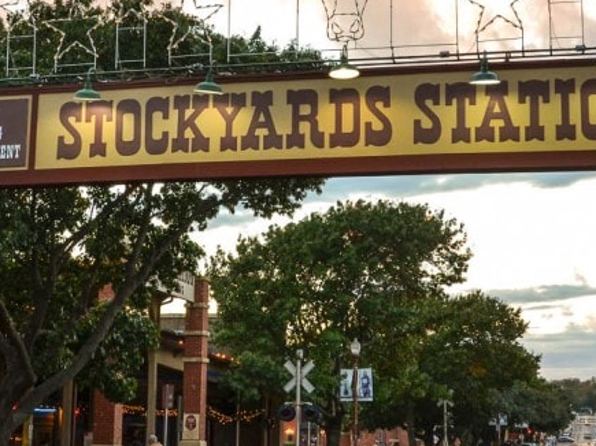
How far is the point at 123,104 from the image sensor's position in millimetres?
15556

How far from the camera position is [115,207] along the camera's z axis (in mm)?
21933

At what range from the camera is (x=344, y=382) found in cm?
4231

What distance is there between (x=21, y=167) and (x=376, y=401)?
130ft

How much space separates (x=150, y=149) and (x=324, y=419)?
34086 mm

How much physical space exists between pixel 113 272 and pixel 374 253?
1001 inches

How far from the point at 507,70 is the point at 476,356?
5186cm

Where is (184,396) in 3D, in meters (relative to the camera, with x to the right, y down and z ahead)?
(-3.37, 5.12, 34.33)

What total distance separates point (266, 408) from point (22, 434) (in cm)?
1303

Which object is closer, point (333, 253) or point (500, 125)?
point (500, 125)

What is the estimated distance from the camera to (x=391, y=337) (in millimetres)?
48761

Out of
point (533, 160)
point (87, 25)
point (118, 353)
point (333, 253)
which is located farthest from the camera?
point (333, 253)

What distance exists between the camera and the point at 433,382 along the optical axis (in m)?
58.5

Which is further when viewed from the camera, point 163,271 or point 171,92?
point 163,271

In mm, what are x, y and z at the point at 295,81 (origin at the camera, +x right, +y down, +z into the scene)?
(-37, -1868, 15169)

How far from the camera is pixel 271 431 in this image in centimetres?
5031

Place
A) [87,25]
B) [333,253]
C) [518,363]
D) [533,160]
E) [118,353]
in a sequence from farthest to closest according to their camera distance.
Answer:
1. [518,363]
2. [333,253]
3. [118,353]
4. [87,25]
5. [533,160]

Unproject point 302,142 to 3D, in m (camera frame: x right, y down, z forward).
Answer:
(0.05, -1.04, 15.02)

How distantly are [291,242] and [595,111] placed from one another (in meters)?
32.5

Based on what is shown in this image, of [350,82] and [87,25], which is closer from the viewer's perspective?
[350,82]

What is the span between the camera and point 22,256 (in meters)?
22.7

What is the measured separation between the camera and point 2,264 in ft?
67.0

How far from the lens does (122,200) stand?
2187 cm
